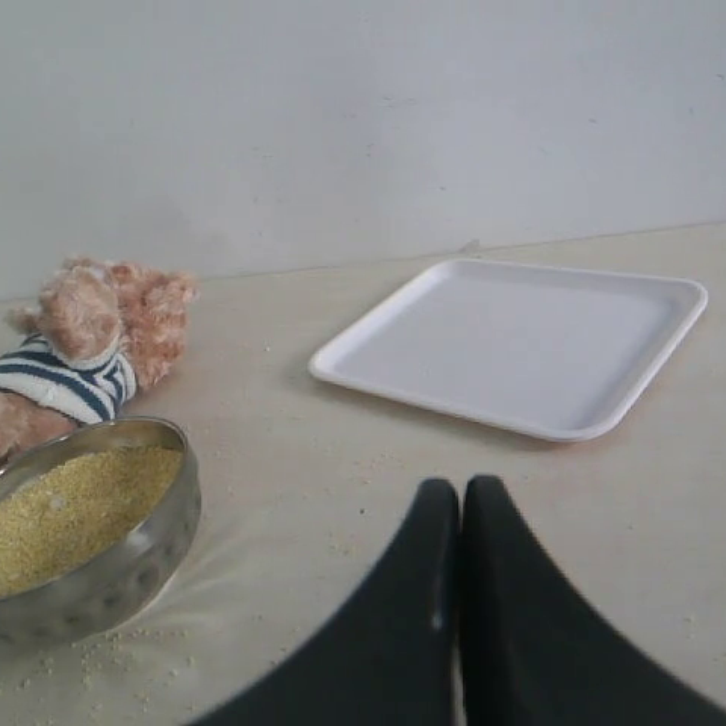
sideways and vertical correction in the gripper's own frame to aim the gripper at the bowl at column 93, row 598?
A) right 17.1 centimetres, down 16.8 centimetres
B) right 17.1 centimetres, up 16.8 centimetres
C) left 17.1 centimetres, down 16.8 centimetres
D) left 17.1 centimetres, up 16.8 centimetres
C) left 17.1 centimetres, down 16.8 centimetres
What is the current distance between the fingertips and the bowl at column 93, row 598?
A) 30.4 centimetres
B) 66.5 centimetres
A) 30.4 centimetres
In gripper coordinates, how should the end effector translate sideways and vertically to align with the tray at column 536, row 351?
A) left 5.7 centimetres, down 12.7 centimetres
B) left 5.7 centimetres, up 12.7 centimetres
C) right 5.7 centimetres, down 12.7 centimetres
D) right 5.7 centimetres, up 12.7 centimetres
C) right 5.7 centimetres, down 12.7 centimetres
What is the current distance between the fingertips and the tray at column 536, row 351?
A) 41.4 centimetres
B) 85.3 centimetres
A) 41.4 centimetres
